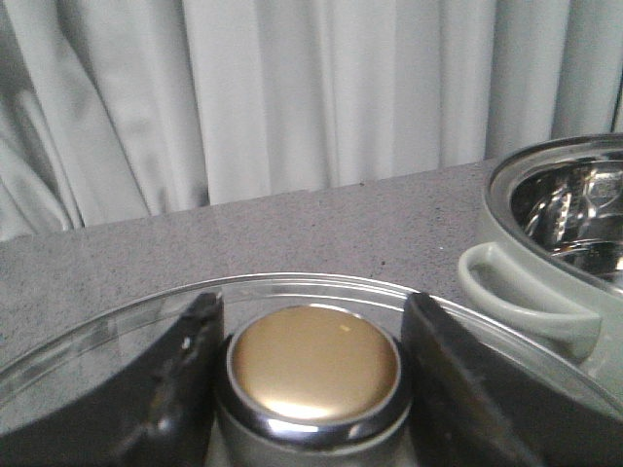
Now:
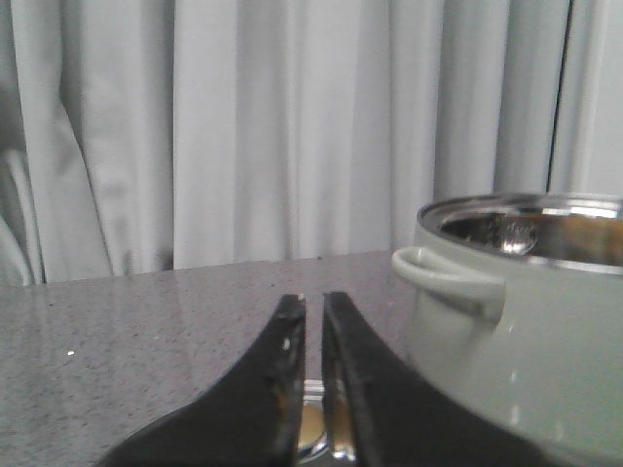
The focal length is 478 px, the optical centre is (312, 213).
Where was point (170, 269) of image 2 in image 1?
[207, 202]
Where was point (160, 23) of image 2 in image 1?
out of view
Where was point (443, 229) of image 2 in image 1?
[513, 198]
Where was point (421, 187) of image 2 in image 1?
[477, 96]
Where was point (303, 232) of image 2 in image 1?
[343, 156]
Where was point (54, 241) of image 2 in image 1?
[86, 186]
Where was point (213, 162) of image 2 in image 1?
[240, 89]
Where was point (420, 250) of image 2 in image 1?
[489, 248]
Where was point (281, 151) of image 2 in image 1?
[316, 66]
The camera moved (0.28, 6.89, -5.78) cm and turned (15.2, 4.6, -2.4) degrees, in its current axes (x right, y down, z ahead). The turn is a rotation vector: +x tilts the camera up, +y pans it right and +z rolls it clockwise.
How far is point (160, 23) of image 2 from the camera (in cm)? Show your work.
Same point in image 1: out of view, so can't triangulate
Depth ≈ 60.4 cm
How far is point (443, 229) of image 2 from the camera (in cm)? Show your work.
Same point in image 1: (513, 198)
Lens distortion: small
Corrected for the turn = (513, 198) rotated by (-15.2, -4.6, 2.4) degrees = (472, 333)
Parallax in y = 333 − 229 = 104 px
Pixels from centre = 333 − 213 = 120 px
Depth = (focal length × move down − pixels from centre × move ahead) ÷ parallax = (478 × 6.89 − 120 × (-5.78)) ÷ 104 = (3293.42 − (-693.6)) ÷ 104 = 3987.02 ÷ 104 = 38.3 cm
